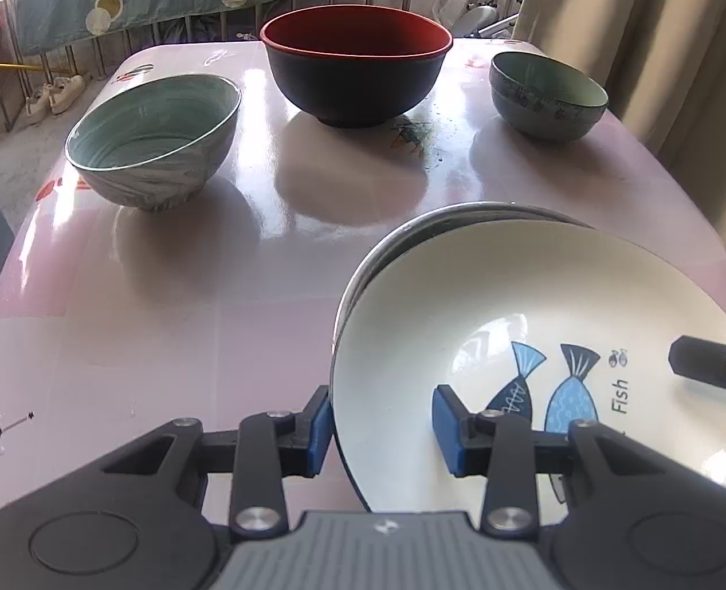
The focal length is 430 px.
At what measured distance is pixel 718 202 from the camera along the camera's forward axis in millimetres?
609

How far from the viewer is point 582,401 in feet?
0.577

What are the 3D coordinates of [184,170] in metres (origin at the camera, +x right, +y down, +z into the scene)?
(-0.105, -0.072, 0.228)

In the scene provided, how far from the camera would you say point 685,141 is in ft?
2.089

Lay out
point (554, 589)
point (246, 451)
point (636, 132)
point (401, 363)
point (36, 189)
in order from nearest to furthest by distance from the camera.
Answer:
point (554, 589) → point (246, 451) → point (401, 363) → point (636, 132) → point (36, 189)

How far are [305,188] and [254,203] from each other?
3.6cm

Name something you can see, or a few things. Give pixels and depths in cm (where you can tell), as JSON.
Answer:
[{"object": "white plate", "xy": [525, 305], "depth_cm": 19.8}, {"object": "steel dish", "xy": [472, 213], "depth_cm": 20.0}, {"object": "red-and-black bowl", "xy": [353, 64], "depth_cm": 25.9}, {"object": "pale green bowl", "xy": [151, 145], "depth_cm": 27.7}, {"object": "pink table", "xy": [208, 305], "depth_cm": 22.2}, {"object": "small grey-green bowl", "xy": [546, 95]}]

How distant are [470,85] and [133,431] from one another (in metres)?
0.429

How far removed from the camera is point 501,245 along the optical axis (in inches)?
7.90

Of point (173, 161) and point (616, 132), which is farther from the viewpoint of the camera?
point (616, 132)

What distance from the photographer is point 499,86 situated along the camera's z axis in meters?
0.319

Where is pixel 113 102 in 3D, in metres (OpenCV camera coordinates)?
(-0.188, -0.143, 0.256)

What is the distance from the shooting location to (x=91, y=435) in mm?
170

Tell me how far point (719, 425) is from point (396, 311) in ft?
0.550

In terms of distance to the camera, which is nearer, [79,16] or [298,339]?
[298,339]

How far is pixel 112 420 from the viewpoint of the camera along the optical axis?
17.7 cm

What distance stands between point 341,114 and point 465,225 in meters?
0.166

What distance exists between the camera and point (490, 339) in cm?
18.9
